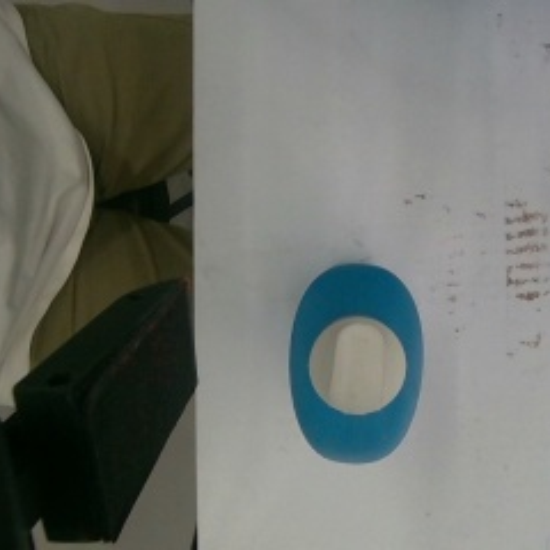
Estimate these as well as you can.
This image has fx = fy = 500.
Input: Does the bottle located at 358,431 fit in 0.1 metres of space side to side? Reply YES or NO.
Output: YES
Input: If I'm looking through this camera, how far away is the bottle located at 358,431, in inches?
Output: 7.5 inches
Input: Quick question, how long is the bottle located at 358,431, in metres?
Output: 0.080 metres
